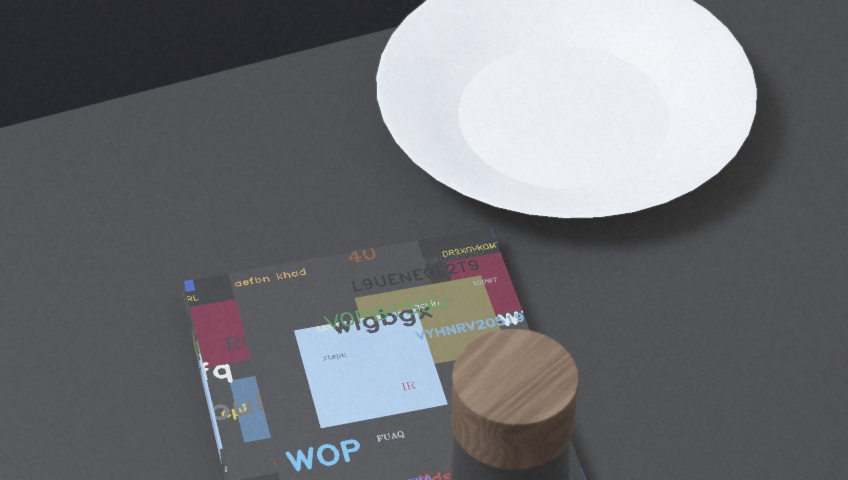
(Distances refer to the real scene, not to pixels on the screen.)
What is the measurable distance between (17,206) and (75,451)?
0.483ft

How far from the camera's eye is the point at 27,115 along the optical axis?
124.3 centimetres

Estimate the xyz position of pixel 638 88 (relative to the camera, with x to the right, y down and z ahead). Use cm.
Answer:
(10.2, -7.2, 103.8)

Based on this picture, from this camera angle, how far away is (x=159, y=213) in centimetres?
98.5

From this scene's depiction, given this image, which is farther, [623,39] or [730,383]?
[623,39]

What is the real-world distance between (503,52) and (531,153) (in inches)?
2.78

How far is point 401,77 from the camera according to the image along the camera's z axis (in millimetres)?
1021

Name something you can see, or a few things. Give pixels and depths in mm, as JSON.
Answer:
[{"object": "plate", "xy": [567, 100], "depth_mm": 1032}]

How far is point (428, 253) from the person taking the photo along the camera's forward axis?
95.2 centimetres

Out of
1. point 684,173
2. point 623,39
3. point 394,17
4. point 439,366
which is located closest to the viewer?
point 439,366

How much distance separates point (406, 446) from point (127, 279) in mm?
160

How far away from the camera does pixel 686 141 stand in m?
1.01

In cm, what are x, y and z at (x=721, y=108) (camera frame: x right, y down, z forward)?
(13.7, -6.1, 101.1)

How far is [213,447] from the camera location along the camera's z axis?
0.89 meters

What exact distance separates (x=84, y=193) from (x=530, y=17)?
234 mm

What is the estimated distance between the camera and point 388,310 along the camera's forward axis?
92.9 cm

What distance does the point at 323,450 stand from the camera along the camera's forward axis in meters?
0.88

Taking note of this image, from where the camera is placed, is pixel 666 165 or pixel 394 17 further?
pixel 394 17
